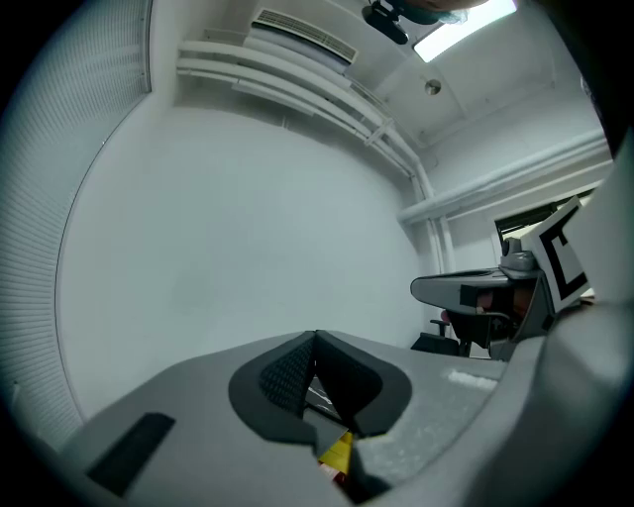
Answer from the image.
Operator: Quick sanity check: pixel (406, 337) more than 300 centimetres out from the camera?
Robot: No
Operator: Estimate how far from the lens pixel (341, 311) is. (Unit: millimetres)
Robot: 1081 millimetres
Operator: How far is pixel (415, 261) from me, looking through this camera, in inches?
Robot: 74.9 inches
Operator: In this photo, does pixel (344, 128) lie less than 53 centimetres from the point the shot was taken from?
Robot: No
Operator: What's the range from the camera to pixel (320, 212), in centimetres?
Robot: 118.8 centimetres
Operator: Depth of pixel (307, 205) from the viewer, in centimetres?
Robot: 113.6 centimetres
